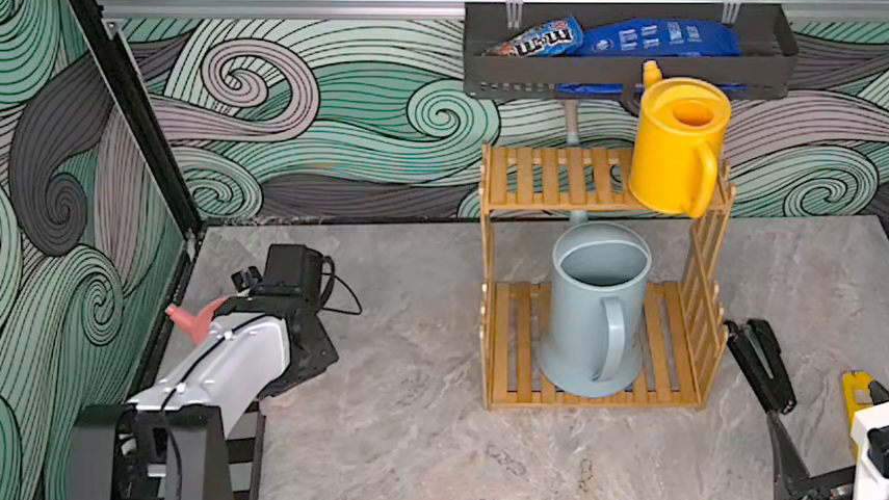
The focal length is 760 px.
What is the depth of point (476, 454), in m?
0.972
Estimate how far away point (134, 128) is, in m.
1.094
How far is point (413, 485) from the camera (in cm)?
94.4
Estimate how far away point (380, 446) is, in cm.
97.6
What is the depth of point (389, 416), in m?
1.010
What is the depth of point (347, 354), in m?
1.078
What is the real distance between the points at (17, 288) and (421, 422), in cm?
49.5
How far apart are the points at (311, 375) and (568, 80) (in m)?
0.466
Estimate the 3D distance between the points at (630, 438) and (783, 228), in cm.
47.8
